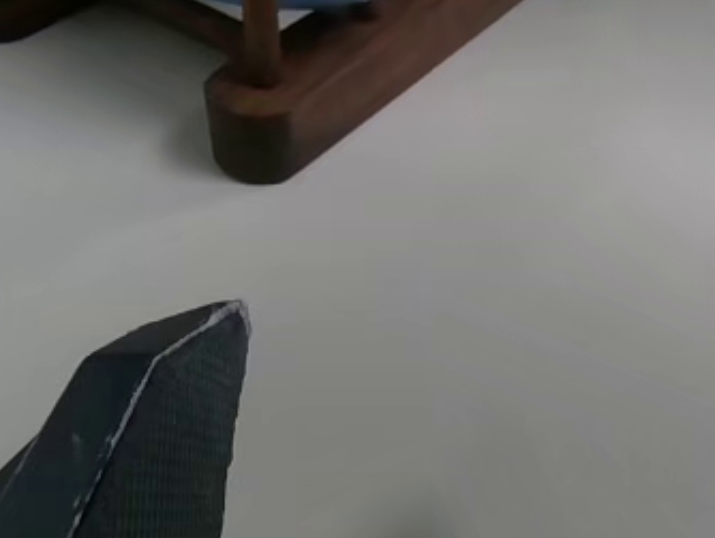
1. Which one is more distant from the lens: the surface at [5, 73] or the surface at [208, 356]? Answer in a sentence.
I'd go with the surface at [5, 73].
2. Let me know how far beyond the surface at [356, 159] the surface at [69, 26] sits along the viewing direction. Tell me briefly.
About 4.0 centimetres.
3. What distance is the surface at [454, 50] from the camera at? Tell me briefly.
Close to 24.5 centimetres.
4. how far is it the surface at [356, 159] to the surface at [208, 356]
Tell me briefly.
Looks like 12.5 centimetres.
